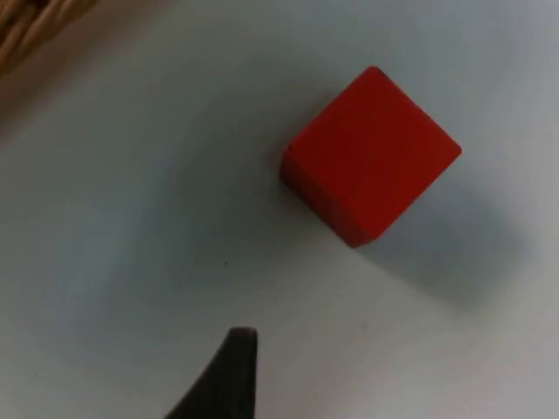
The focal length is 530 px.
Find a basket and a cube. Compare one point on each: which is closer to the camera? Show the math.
Basket: pixel (35, 23), depth ≈ 22.8 cm
Cube: pixel (372, 157), depth ≈ 19.5 cm
Comparison: 19.5 < 22.8
Answer: cube
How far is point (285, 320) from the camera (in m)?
0.234
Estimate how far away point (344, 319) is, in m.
0.236
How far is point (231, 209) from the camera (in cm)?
24.1
